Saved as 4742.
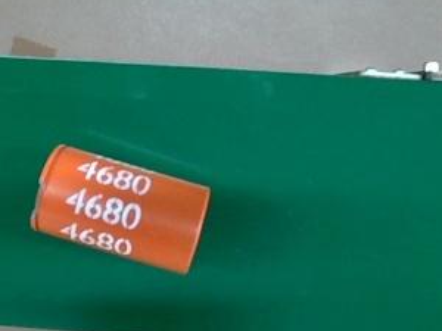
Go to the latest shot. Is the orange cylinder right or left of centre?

Left.

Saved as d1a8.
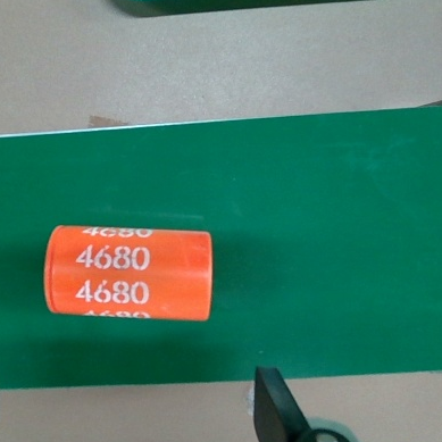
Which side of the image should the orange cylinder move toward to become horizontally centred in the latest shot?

Right.

